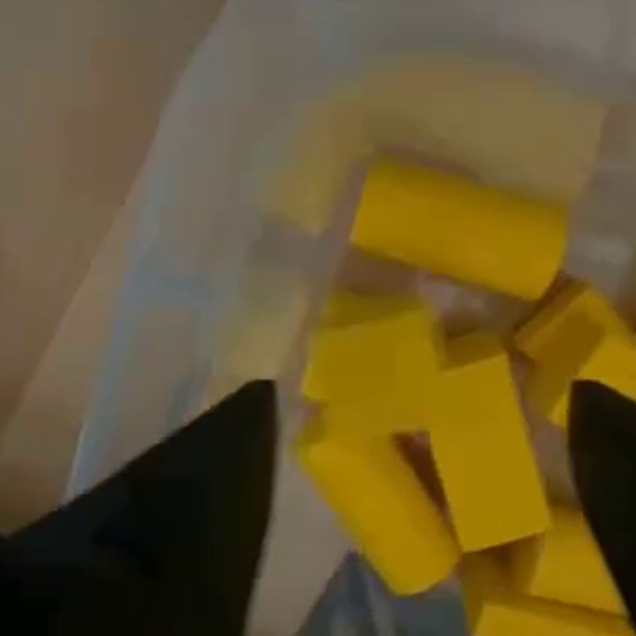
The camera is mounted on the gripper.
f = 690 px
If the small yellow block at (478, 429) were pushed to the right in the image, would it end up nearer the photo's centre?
no
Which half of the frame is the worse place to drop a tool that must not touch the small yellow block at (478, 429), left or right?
right
